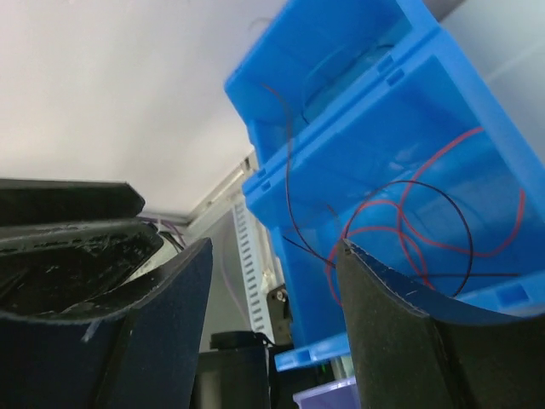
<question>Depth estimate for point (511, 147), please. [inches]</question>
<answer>6.1 in.</answer>
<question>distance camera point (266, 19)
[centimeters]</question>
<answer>33.2 cm.</answer>
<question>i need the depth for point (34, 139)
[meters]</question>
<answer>0.407 m.</answer>
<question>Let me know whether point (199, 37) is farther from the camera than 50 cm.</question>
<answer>No.</answer>
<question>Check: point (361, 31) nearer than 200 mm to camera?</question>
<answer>No.</answer>
